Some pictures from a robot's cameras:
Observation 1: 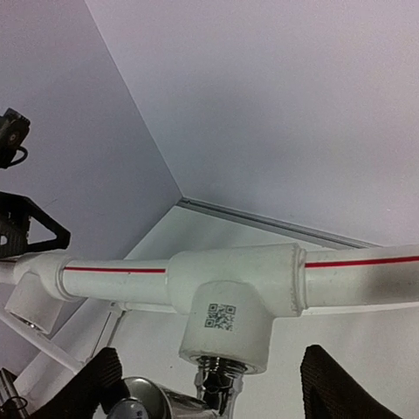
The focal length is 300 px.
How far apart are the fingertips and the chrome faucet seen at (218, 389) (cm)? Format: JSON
{"result_cm": 2.1}
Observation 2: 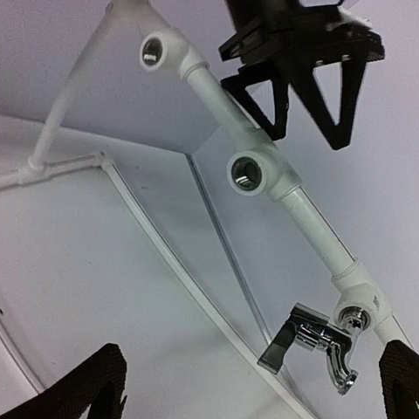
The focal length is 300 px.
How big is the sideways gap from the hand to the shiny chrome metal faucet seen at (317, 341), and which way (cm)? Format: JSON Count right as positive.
{"right_cm": 4.2}
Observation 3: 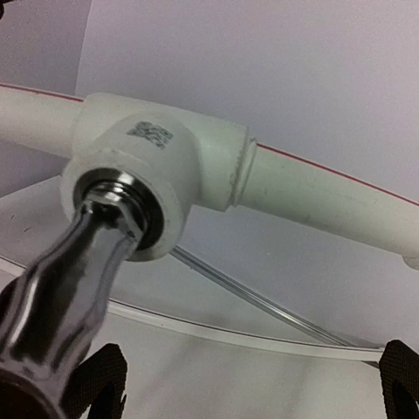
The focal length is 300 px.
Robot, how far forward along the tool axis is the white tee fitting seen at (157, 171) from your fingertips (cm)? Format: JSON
{"result_cm": 0.6}
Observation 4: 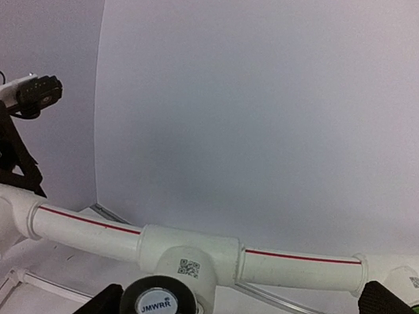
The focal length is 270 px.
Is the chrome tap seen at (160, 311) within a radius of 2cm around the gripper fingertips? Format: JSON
{"result": false}
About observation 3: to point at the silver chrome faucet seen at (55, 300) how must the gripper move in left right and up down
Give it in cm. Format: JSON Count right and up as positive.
{"right_cm": -4.0, "up_cm": 5.2}
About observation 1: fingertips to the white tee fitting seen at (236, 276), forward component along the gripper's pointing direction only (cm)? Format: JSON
{"result_cm": 3.8}
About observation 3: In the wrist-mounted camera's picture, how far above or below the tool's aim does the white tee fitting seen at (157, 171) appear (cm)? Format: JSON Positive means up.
{"up_cm": 6.5}
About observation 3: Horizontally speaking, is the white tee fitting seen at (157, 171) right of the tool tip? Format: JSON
{"result": false}
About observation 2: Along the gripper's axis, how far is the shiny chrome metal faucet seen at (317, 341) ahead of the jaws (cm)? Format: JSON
{"result_cm": 7.1}
